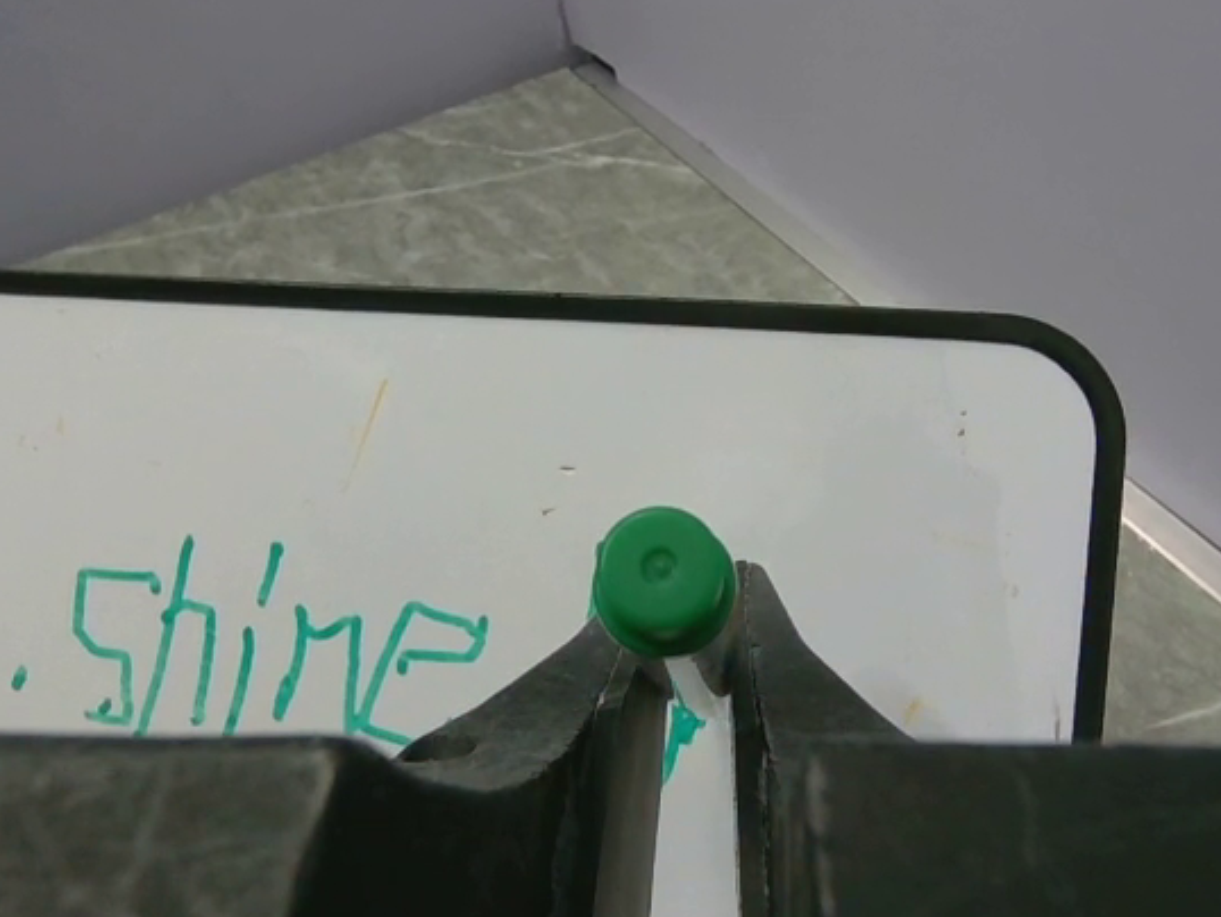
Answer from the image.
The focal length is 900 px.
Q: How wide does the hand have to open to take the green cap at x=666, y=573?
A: ~16 millimetres
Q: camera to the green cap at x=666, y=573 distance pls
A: ~94 millimetres
